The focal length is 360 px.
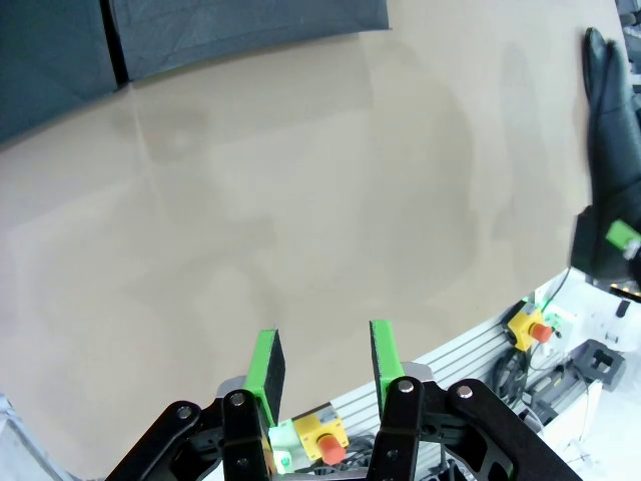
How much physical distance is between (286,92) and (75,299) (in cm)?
27.8

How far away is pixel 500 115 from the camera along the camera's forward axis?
1.349ft

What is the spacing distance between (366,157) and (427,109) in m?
0.095

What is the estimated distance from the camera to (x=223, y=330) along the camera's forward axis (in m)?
0.348

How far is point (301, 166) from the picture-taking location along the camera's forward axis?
0.337 meters

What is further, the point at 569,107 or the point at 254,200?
the point at 569,107

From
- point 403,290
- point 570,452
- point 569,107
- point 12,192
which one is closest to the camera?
point 12,192

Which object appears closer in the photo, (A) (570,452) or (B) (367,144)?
(B) (367,144)

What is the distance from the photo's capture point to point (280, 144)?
32.4cm

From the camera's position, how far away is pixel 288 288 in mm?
363

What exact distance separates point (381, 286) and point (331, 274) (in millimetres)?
65

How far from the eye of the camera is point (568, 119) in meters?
0.469

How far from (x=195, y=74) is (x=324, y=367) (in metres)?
0.334

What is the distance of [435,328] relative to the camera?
45.3cm

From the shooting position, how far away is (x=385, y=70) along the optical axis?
13.46 inches

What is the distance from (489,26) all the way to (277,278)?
410mm

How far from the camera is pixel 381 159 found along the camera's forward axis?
0.365 meters

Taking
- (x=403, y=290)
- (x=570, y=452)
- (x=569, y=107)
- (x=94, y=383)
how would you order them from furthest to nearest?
(x=570, y=452)
(x=569, y=107)
(x=403, y=290)
(x=94, y=383)

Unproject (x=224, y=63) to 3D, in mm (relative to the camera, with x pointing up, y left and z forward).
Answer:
(163, 86, 287)

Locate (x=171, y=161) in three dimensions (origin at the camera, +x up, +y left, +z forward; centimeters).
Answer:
(7.4, 13.1, 29.3)

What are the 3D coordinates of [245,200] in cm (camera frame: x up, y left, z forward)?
(4.2, 6.9, 32.6)

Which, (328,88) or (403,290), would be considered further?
(403,290)

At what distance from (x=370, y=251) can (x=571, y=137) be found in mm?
415
